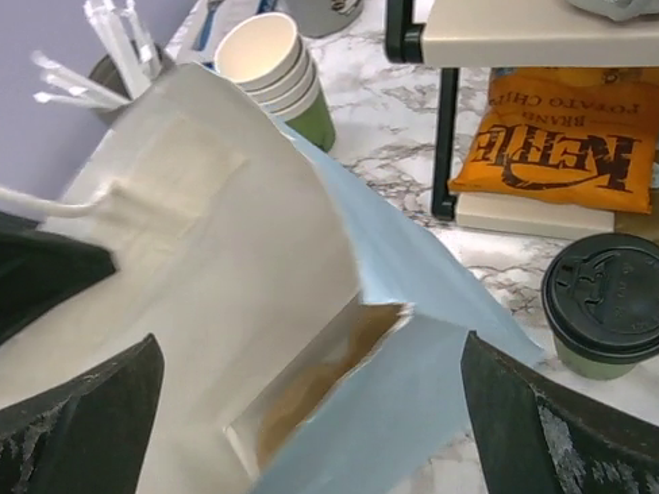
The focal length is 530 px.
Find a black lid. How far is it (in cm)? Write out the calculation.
Location: (615, 290)
Endpoints: (615, 234), (615, 362)
Size in the image = 362 - 234 = 128 px
Actual size ≈ 8.6 cm
Depth = focal length × actual size / size in the image = 530 × 8.6 / 128 = 35.6 cm
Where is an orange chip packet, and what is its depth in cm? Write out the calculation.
Location: (566, 135)
Endpoints: (482, 119), (657, 141)
Size in the image = √((657 - 482)² + (141 - 119)²) = 176 px
Actual size ≈ 14.9 cm
Depth = focal length × actual size / size in the image = 530 × 14.9 / 176 = 44.9 cm
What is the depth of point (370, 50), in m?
0.686
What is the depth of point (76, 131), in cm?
78.7
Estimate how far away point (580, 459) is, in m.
0.079
